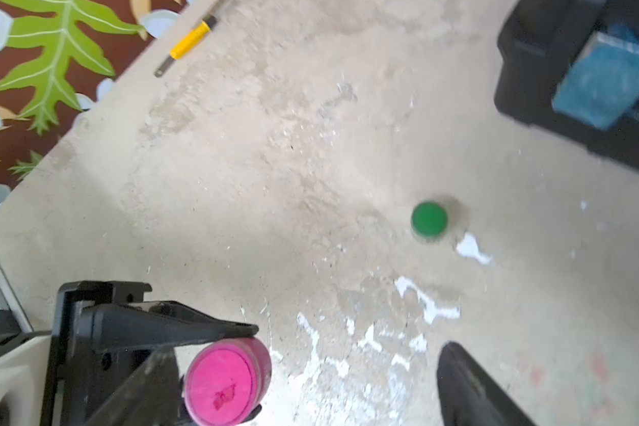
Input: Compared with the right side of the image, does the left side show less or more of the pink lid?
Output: more
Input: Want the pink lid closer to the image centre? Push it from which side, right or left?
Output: left
